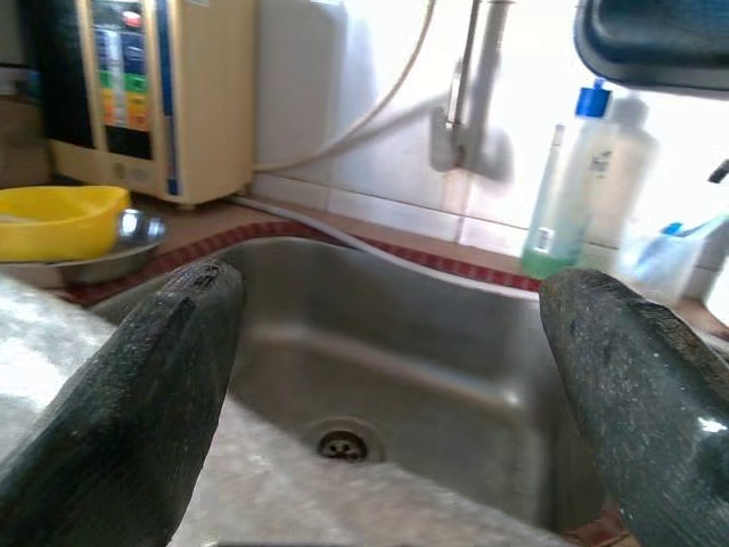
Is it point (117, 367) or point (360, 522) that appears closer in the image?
point (117, 367)

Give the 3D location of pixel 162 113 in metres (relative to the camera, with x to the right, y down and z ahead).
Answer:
(-0.225, -0.171, 0.506)

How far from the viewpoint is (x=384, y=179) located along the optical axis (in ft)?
2.004

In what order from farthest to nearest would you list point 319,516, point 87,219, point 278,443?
1. point 87,219
2. point 278,443
3. point 319,516

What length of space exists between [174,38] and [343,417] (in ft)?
1.448

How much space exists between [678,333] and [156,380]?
3.02 inches

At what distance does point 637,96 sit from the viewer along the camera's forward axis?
47.8 centimetres

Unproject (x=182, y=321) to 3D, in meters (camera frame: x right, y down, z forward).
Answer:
(-0.028, 0.009, 0.071)

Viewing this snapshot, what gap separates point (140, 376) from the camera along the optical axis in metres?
0.060

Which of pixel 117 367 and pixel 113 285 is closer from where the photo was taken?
pixel 117 367

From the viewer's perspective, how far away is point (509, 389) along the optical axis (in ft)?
1.706

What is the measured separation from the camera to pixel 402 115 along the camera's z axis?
575mm

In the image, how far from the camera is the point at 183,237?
1.649 ft

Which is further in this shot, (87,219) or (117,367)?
(87,219)

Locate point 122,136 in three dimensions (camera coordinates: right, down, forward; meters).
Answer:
(-0.284, -0.153, 0.534)

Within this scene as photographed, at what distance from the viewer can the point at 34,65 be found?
55.0cm

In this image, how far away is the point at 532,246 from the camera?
20.06 inches

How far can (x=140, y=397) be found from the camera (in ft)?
0.192

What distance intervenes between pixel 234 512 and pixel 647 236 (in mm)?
449

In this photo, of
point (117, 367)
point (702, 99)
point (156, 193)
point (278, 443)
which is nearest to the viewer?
point (117, 367)

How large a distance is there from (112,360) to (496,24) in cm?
55.6

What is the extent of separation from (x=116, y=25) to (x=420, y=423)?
1.787 ft
